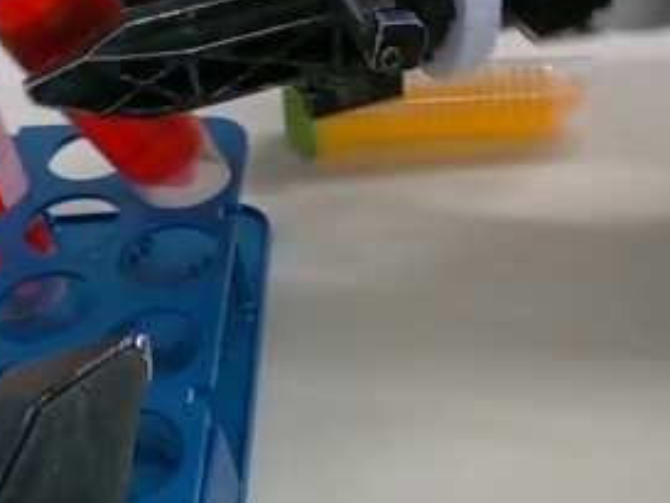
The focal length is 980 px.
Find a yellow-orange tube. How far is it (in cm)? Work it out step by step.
Location: (435, 116)
Edge pixels: (289, 131), (577, 107)
Apparent size = sqrt((577 - 289)^2 + (131 - 107)^2) = 289 px
Real size ≈ 10.9 cm
Depth = focal length * real size / apparent size = 980 * 10.9 / 289 = 37.0 cm
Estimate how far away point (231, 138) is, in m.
0.304
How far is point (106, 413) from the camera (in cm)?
8.8
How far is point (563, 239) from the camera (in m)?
0.327
